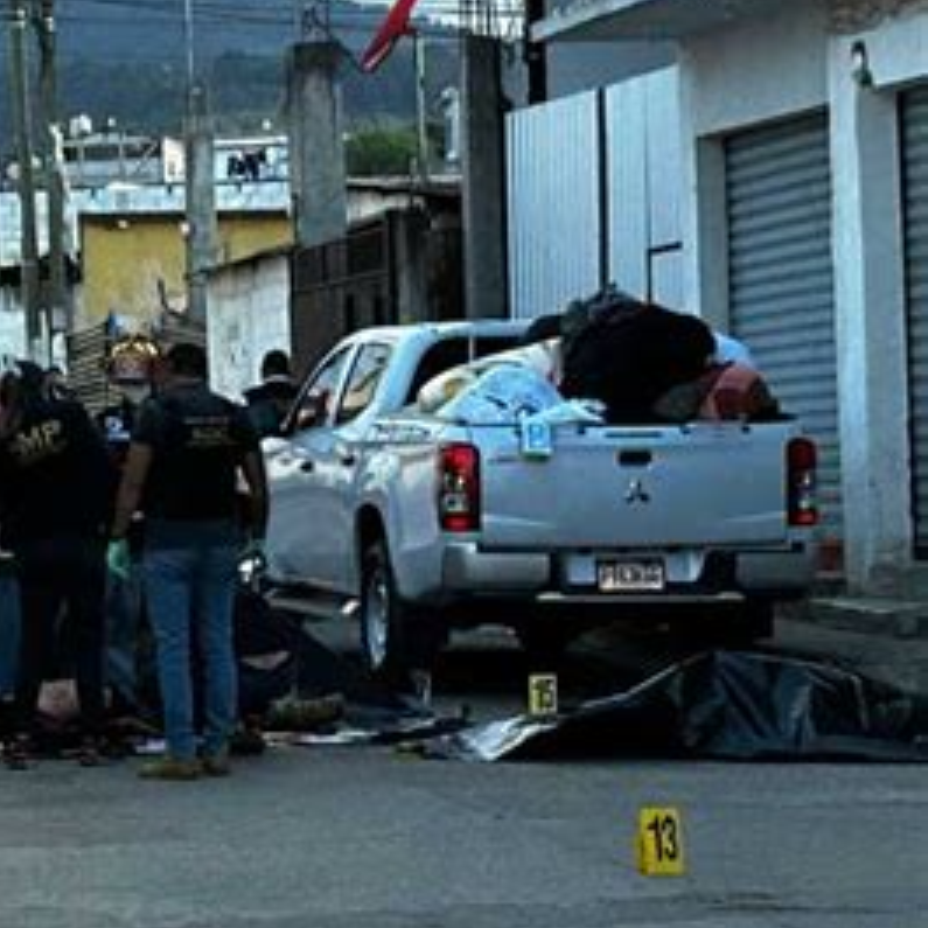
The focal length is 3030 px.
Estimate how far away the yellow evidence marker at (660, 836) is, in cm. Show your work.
Edges: (660, 805), (660, 877)
True size across the line of sight ≈ 23.6 cm
Size in pixels = 877 − 805 = 72 px
Distance from the camera = focal length × true size ÷ size in pixels = 3030 × 23.6 ÷ 72 = 993.2 cm
